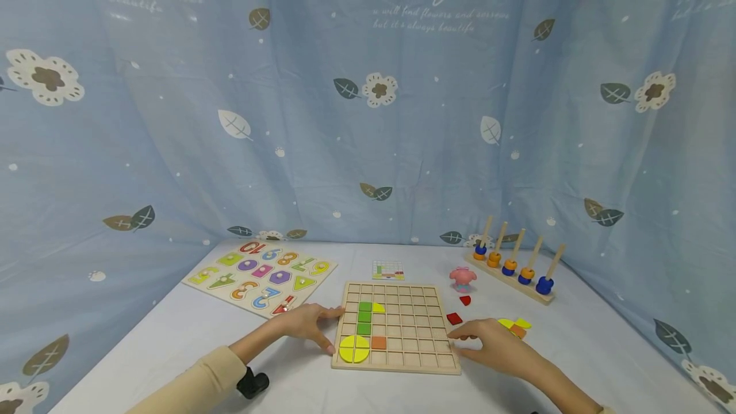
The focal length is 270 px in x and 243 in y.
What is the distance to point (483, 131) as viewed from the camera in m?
0.648

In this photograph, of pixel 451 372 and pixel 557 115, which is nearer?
pixel 451 372

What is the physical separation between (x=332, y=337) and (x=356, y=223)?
0.359 metres

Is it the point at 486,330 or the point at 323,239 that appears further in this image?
the point at 323,239

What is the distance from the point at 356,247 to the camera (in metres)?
0.790

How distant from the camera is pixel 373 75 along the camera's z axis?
1.959 ft

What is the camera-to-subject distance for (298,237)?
2.615 ft

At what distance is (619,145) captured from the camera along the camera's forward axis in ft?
1.850

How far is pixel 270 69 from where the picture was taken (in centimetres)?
59.1

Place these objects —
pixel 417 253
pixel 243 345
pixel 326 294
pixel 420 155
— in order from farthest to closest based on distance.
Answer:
pixel 417 253, pixel 420 155, pixel 326 294, pixel 243 345

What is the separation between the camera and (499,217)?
2.525ft

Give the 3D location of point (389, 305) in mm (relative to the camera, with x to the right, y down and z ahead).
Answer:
(41, 236, 575)

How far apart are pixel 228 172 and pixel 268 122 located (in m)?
0.170

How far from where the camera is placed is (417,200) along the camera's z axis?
743 mm

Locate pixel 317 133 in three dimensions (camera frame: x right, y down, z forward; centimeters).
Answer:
(-13.0, -19.9, 65.2)

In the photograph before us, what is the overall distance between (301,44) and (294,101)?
5.05 inches

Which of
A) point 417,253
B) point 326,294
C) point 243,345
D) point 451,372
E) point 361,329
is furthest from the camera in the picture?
point 417,253

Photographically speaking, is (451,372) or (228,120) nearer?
(451,372)

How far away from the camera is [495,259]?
696 millimetres

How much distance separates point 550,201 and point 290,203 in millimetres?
703

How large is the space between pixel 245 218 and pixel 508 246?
77.3 cm

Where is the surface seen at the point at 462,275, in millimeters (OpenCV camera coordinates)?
(218, 181, 631)

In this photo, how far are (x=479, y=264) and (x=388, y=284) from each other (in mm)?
263
